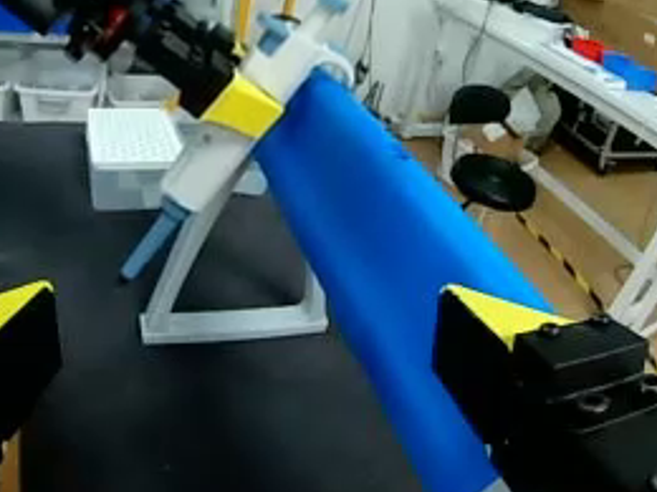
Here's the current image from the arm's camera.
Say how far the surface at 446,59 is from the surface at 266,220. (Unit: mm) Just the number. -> 2505
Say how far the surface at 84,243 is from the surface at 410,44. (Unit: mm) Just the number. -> 2563
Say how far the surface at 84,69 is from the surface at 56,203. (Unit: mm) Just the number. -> 1568
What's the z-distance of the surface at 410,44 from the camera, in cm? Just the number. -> 271.9
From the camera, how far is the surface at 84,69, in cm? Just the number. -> 182.5
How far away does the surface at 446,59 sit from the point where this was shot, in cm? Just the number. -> 279.3
